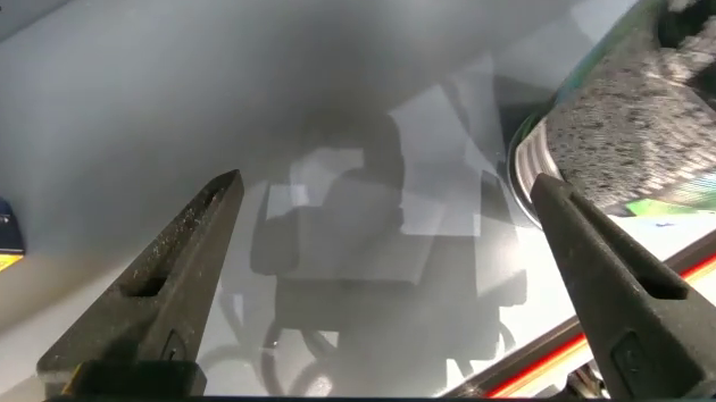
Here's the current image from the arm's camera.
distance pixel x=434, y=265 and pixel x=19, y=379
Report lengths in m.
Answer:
roughly 0.201m
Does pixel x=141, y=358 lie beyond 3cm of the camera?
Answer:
Yep
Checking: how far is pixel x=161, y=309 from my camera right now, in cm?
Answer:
That's 7.5cm.
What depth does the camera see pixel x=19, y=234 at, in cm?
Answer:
18.9cm.
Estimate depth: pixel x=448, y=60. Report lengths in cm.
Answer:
Pixel x=448, y=60 sits about 18.0cm away.
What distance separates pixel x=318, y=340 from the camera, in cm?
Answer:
I'd say 16.1cm.
